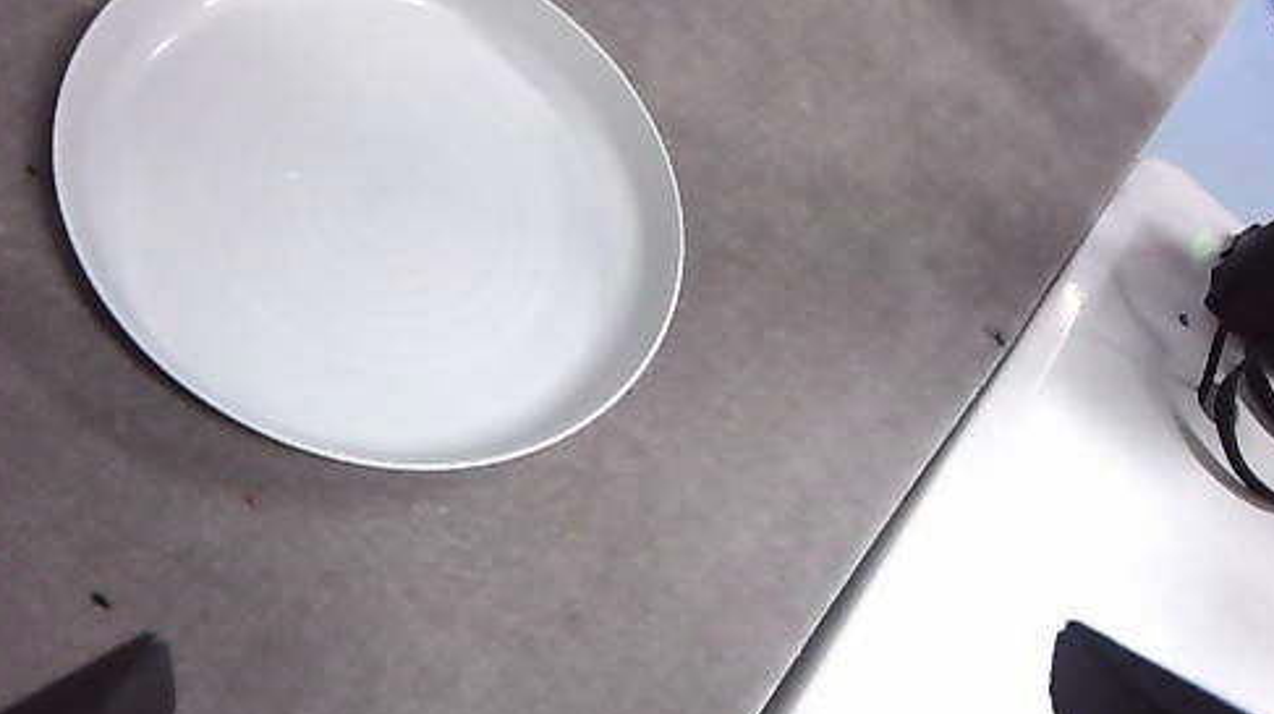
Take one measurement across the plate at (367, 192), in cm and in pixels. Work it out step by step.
Physical span ~ 18.7 cm
Edges: (76, 48), (659, 340)
Span in pixels = sqrt((659 - 76)**2 + (340 - 48)**2) = 652 px
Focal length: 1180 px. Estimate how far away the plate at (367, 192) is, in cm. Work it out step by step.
Depth = focal length * physical span / span in pixels = 1180 * 18.7 / 652 = 33.8 cm
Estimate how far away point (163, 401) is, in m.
0.32
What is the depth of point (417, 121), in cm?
38.2
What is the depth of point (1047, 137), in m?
0.51
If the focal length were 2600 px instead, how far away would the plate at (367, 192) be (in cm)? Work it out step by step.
Depth = focal length * physical span / span in pixels = 2600 * 18.7 / 652 = 74.6 cm
